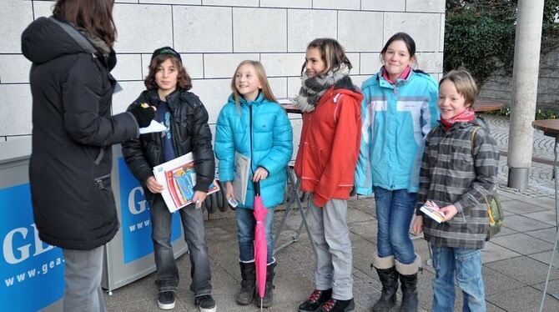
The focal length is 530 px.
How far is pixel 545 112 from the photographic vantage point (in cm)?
1435

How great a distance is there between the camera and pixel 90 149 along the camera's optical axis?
2.41 meters

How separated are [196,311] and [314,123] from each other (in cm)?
147

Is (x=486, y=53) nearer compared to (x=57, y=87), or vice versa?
(x=57, y=87)

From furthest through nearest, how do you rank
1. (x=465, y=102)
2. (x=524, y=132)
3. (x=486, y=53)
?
(x=486, y=53)
(x=524, y=132)
(x=465, y=102)

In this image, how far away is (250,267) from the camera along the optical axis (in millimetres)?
3623

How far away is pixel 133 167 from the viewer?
130 inches

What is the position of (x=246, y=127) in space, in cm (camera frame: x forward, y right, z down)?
(342, -21, -18)

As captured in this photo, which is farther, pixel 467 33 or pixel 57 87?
pixel 467 33

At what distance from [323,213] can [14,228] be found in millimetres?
1760

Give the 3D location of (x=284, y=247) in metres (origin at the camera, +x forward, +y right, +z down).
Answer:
(4.64, 0.05, 0.80)

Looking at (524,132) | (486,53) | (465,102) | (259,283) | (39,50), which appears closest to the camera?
(39,50)

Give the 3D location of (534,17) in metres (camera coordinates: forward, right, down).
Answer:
(6.75, 3.24, -1.75)

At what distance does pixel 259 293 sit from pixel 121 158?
50.6 inches

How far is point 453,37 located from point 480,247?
47.3 feet

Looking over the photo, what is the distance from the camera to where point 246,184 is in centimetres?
343

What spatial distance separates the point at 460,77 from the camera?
2828mm

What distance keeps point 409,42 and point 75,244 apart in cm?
215

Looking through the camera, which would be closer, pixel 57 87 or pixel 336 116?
pixel 57 87

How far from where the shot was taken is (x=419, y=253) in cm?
461

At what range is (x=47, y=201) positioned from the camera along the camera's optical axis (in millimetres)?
2379

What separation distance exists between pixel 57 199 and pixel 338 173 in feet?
5.01

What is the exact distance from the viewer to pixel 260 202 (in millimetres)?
3373
